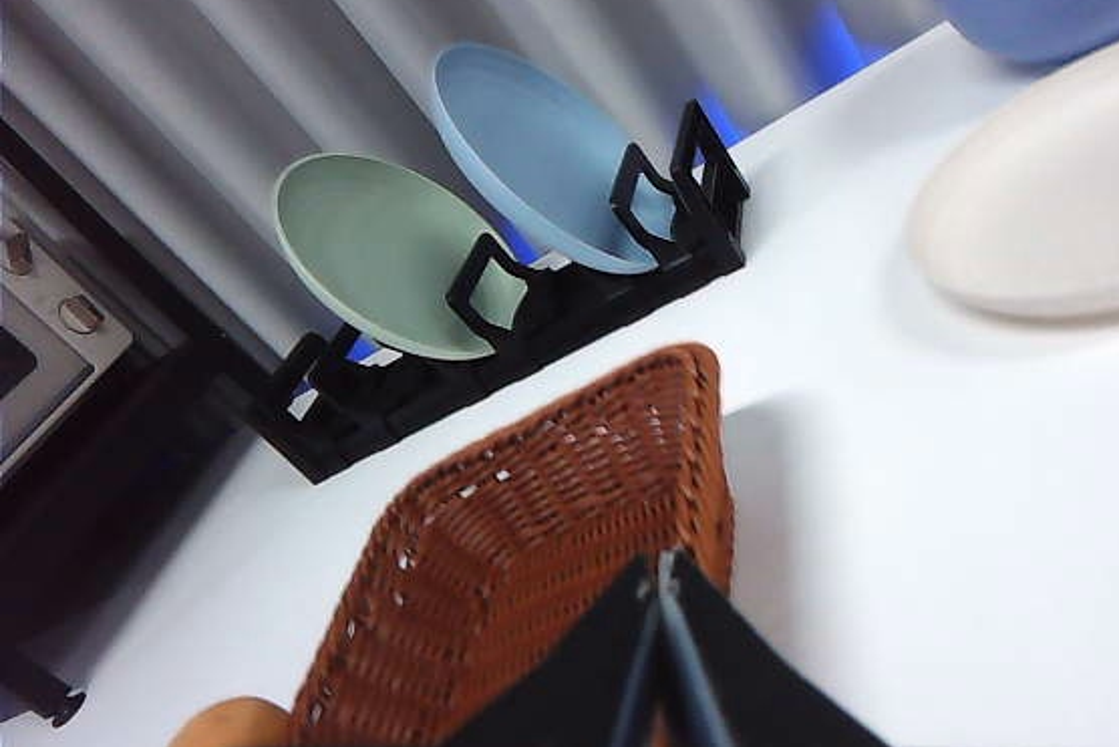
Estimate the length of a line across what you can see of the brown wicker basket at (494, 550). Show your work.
Real size ≈ 19.8 cm
Opposite edges: (308, 672), (722, 452)
Apparent size = √((722 - 308)² + (672 - 452)²) = 469 px
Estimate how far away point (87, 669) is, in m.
0.73
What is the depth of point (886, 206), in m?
0.54
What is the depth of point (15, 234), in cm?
87.0
